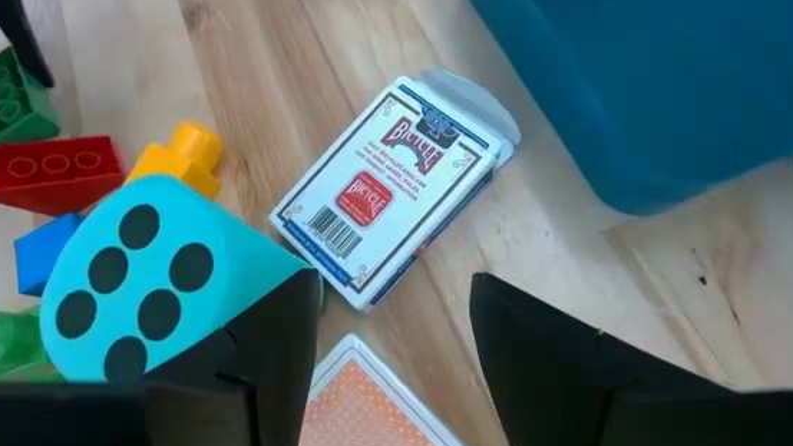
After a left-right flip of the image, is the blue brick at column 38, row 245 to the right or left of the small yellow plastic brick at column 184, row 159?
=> right
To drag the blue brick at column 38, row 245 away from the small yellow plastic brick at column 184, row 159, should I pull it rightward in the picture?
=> no
